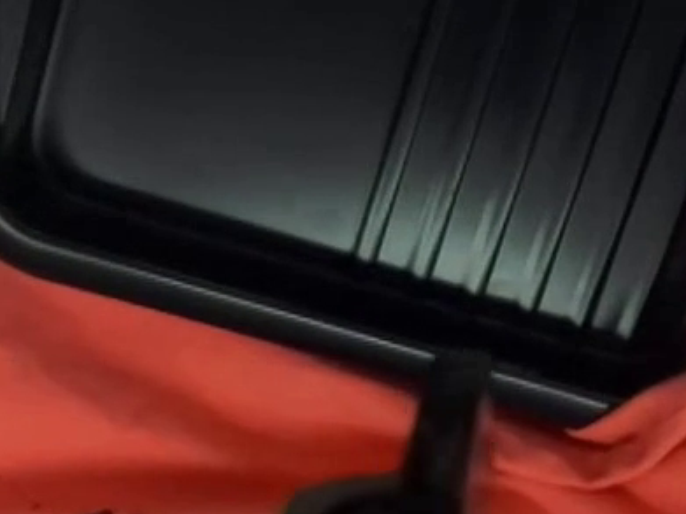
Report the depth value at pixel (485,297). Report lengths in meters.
Approximately 0.406 meters.
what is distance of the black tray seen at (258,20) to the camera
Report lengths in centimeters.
Somewhere near 38.9 centimeters.
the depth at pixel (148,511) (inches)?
Around 15.9 inches.
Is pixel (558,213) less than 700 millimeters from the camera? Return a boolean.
true
